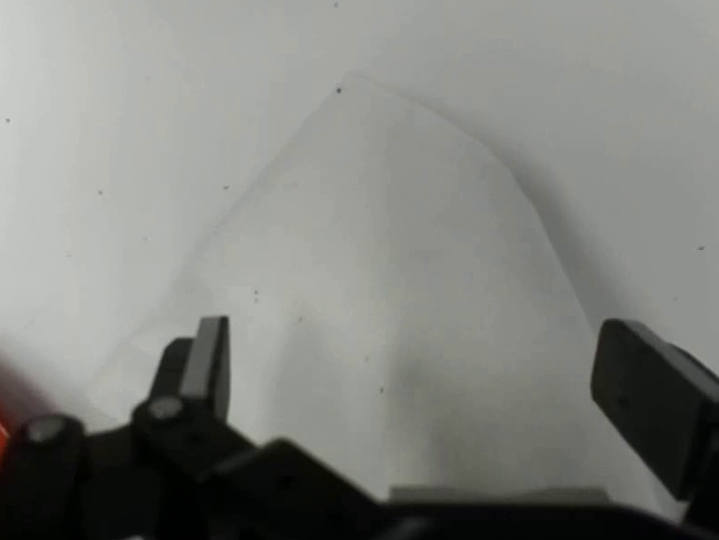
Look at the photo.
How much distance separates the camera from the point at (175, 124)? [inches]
9.7 in.
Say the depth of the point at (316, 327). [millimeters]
240 mm.
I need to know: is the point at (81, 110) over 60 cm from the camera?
No.
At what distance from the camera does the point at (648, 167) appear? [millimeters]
230 mm.
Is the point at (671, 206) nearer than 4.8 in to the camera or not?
No.
